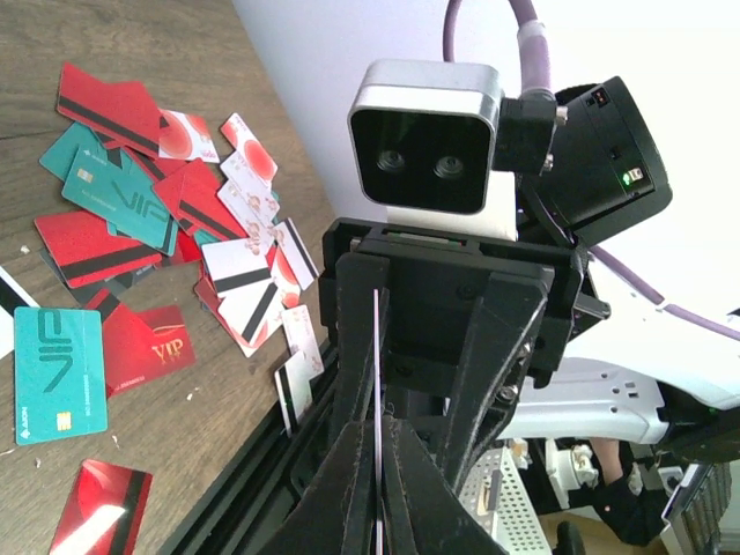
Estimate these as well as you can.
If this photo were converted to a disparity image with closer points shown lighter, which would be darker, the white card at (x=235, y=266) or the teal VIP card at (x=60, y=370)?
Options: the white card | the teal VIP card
the white card
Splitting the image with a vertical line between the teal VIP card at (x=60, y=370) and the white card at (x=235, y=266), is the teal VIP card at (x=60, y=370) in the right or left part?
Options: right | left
left
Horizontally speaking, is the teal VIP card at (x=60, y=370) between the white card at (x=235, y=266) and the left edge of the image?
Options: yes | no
yes
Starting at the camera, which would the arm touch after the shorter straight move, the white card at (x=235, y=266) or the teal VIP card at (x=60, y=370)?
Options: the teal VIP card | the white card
the teal VIP card
